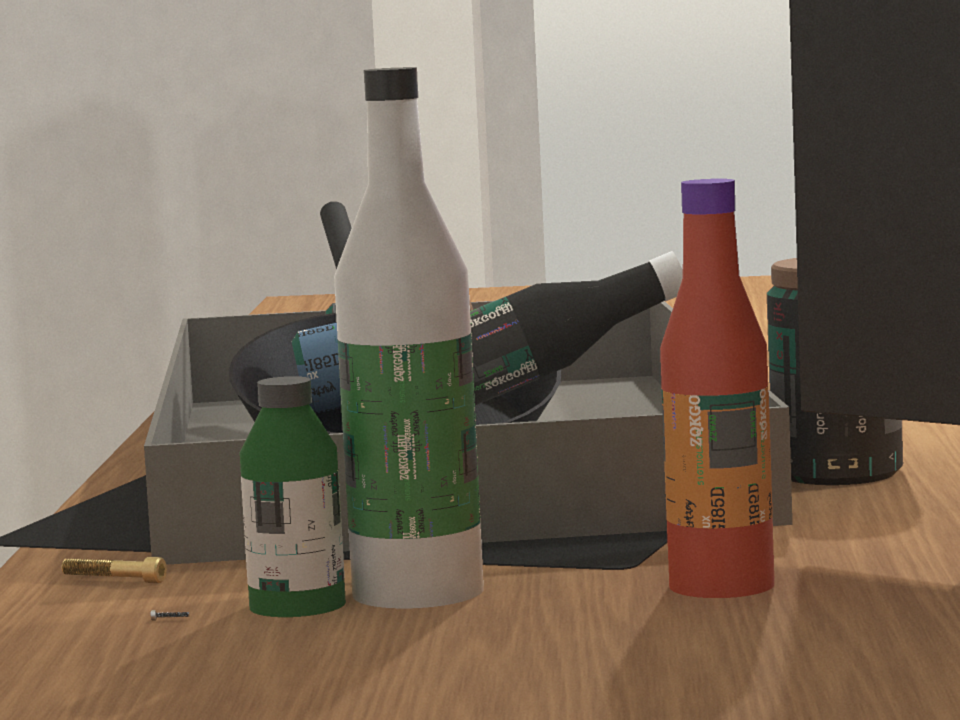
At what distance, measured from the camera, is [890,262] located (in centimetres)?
152.0

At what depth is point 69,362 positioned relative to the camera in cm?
511.2

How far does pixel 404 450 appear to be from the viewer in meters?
1.435

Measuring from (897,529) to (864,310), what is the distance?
0.146 metres

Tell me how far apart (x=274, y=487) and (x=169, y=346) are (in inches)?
157.58

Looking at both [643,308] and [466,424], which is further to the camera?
[643,308]

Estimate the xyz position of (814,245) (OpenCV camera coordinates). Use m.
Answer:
(0.202, -0.069, 1.553)

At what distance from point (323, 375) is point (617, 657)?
0.571 meters

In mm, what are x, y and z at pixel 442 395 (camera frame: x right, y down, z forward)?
(-21, 20, 1436)

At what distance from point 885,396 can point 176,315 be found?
397.8 centimetres

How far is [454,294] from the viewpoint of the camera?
143.6 cm

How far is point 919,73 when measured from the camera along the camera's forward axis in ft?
4.885

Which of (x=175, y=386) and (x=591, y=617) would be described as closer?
(x=591, y=617)

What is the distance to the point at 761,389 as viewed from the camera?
1.432 metres

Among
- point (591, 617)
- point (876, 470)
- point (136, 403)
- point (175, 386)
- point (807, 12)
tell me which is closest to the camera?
point (591, 617)

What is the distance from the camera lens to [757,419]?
143.1 cm

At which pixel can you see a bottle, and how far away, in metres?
(715, 412), 1.421 metres

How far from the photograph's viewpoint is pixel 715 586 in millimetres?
1437
